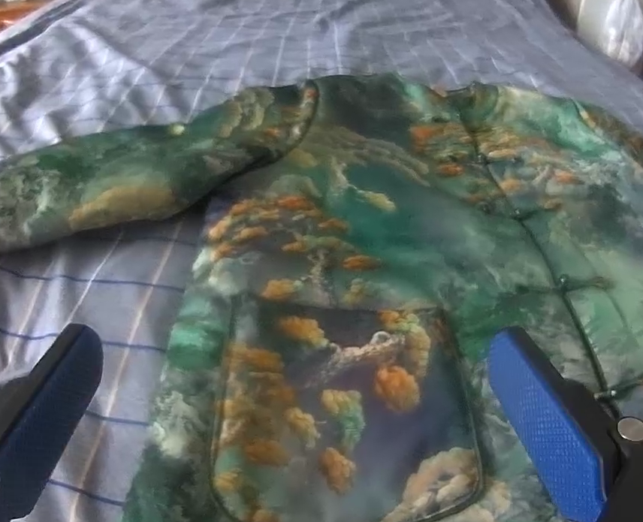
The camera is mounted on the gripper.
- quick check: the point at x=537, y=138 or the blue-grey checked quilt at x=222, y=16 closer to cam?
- the point at x=537, y=138
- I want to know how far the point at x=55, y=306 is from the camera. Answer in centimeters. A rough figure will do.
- 30 cm
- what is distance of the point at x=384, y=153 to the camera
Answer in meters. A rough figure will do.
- 0.45 m
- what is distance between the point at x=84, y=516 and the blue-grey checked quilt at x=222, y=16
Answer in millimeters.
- 973 mm
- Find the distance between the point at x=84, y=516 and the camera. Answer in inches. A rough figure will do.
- 8 in
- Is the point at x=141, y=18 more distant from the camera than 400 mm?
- yes
